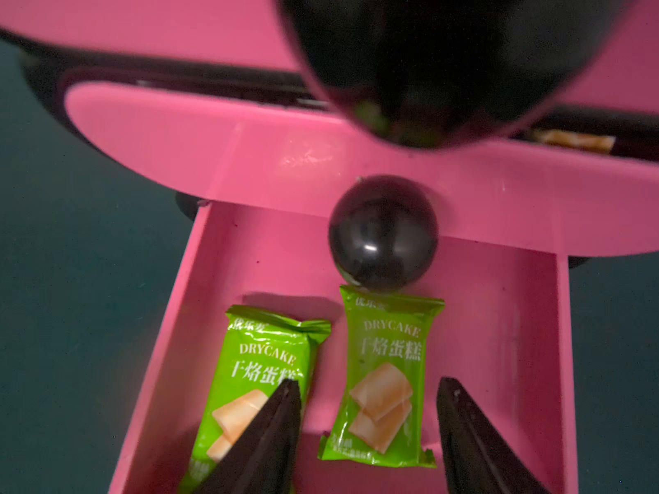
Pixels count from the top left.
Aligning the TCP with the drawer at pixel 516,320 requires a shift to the right.
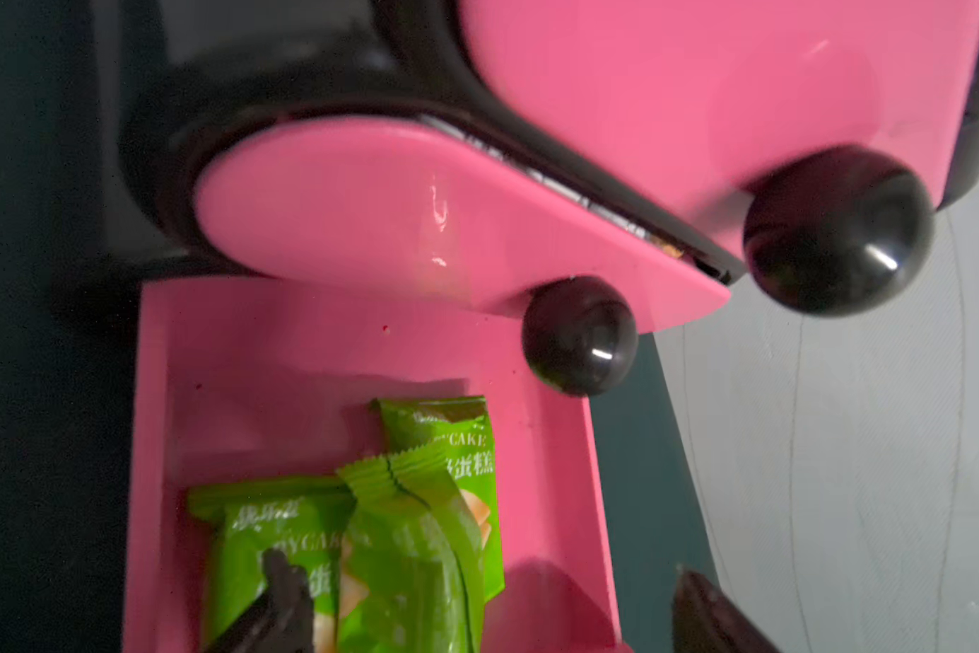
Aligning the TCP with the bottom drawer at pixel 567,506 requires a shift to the right.
